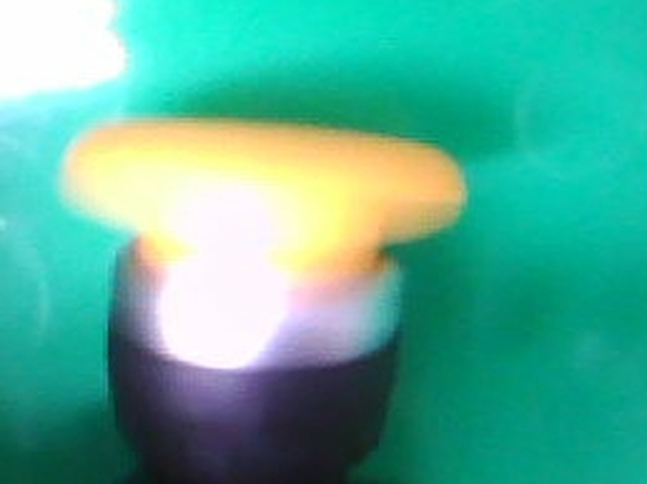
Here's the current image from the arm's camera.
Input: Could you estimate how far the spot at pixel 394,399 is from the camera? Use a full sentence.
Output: The spot at pixel 394,399 appears at a camera distance of 14.1cm.
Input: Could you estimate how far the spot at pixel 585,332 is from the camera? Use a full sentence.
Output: The spot at pixel 585,332 appears at a camera distance of 14.1cm.
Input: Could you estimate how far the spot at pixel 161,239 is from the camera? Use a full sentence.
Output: The spot at pixel 161,239 appears at a camera distance of 11.2cm.
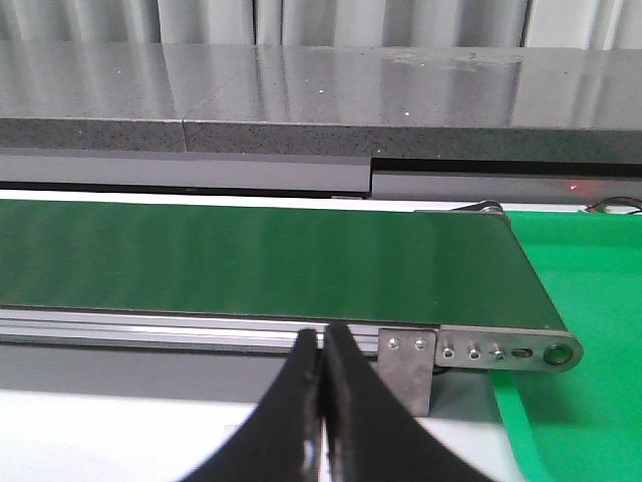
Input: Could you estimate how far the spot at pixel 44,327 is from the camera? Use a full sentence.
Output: The spot at pixel 44,327 appears at a camera distance of 30.6cm.
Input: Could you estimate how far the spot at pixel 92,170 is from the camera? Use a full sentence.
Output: The spot at pixel 92,170 appears at a camera distance of 61.6cm.
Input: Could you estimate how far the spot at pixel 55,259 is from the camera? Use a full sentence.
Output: The spot at pixel 55,259 appears at a camera distance of 35.1cm.
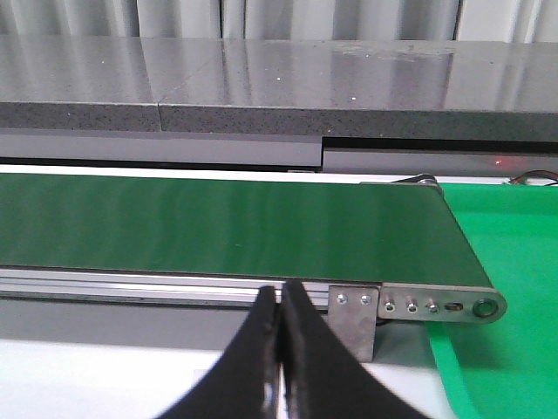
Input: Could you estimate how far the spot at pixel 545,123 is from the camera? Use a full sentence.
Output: The spot at pixel 545,123 appears at a camera distance of 53.4cm.
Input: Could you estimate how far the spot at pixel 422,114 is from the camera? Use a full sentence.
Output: The spot at pixel 422,114 appears at a camera distance of 54.0cm.
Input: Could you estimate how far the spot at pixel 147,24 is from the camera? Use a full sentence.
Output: The spot at pixel 147,24 appears at a camera distance of 113.2cm.
